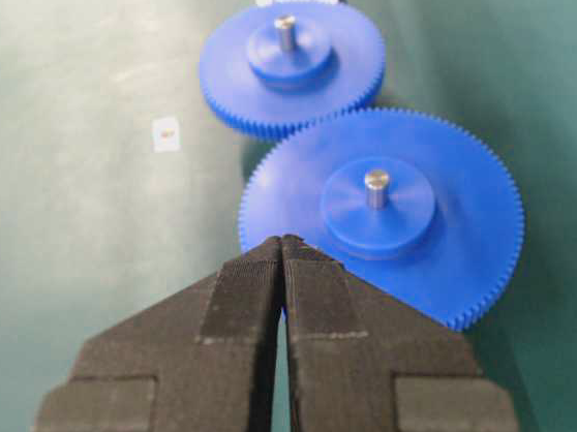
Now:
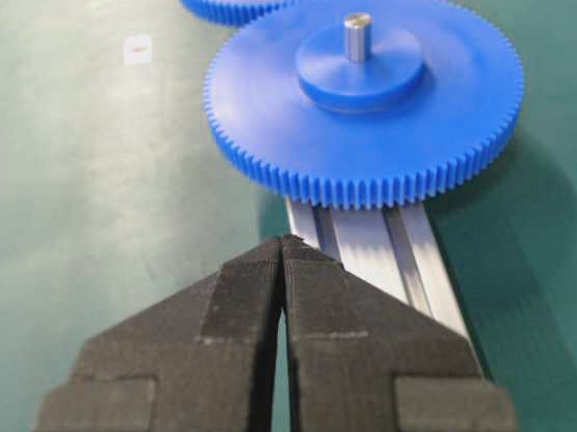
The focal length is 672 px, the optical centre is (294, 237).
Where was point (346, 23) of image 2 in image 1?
[367, 181]
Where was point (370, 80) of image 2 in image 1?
[387, 229]
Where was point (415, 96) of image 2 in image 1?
[427, 241]
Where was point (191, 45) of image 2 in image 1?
[216, 131]
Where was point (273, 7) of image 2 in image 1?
[296, 128]
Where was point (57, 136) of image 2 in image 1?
[98, 234]
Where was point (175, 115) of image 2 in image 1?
[205, 213]
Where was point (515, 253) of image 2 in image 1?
[513, 375]
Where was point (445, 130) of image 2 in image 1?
[454, 282]
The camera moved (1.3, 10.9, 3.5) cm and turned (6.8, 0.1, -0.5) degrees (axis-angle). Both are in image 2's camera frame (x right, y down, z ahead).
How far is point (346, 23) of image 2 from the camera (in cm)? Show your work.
In image 1: (367, 181)
Lens distortion: small
With the camera's turn undone = (367, 181) rotated by (-6.8, -0.1, 0.5) degrees = (366, 262)
Disparity in y = 262 − 23 = 239 px
Pixels from centre = 262 − 237 = 25 px
Depth = (focal length × move down − pixels from centre × move ahead) / disparity = (672 × 10.9 − 25 × 3.5) / 239 = (7324.8 − 87.5) / 239 = 7237.3 / 239 = 30.3 cm
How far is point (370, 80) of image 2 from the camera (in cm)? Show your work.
In image 1: (387, 229)
Lens distortion: small
With the camera's turn undone = (387, 229) rotated by (-6.8, -0.1, 0.5) degrees = (386, 310)
Disparity in y = 310 − 80 = 230 px
Pixels from centre = 310 − 237 = 73 px
Depth = (focal length × move down − pixels from centre × move ahead) / disparity = (672 × 10.9 − 73 × 3.5) / 230 = (7324.8 − 255.5) / 230 = 7069.3 / 230 = 30.7 cm
